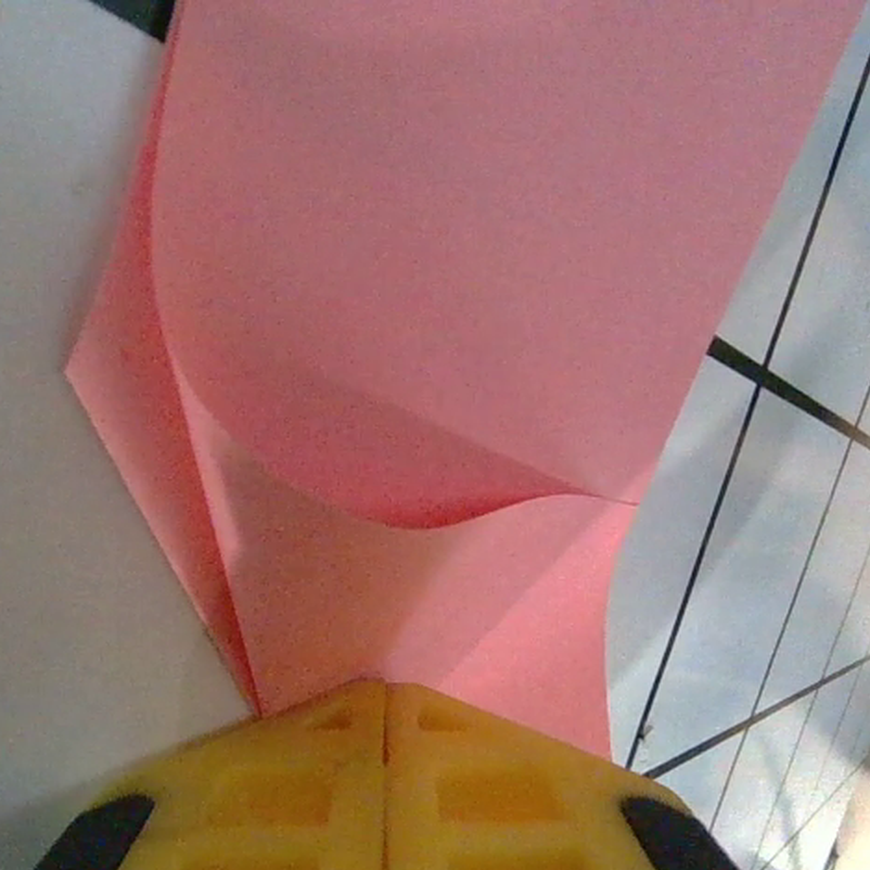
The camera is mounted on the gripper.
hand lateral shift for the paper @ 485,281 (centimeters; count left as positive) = -1.2
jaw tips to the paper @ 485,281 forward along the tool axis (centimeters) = 1.5
